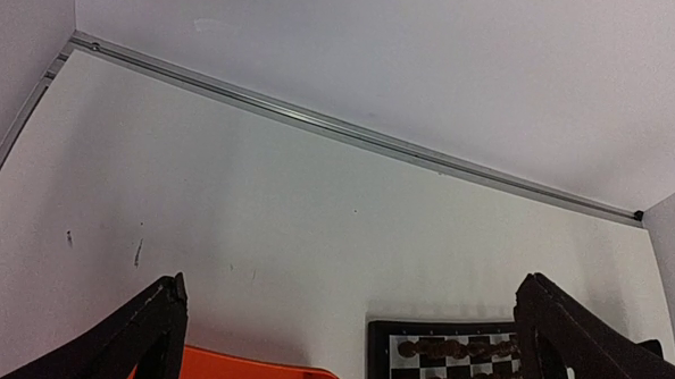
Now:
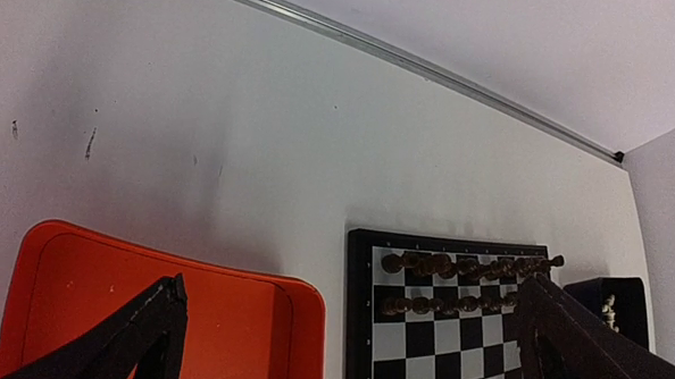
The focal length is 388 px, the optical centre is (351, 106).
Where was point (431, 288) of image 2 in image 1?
[444, 368]
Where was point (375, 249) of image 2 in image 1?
[392, 337]
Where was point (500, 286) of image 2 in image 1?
[512, 361]
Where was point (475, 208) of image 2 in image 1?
[488, 291]
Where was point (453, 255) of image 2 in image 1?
[466, 338]
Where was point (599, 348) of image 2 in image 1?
on the gripper
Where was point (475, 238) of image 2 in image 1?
[487, 320]
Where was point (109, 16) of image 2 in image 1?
[146, 134]
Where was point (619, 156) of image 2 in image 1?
[639, 214]
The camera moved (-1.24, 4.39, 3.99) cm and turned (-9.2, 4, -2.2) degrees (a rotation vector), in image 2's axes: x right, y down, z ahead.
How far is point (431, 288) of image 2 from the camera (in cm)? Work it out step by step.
Match in image 1: (444, 368)
Lens distortion: too large to triangulate
Depth by eye ≈ 31.2 cm
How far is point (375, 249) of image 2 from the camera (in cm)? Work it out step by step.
Match in image 1: (392, 337)
Lens distortion: too large to triangulate
Depth by eye ≈ 30.5 cm
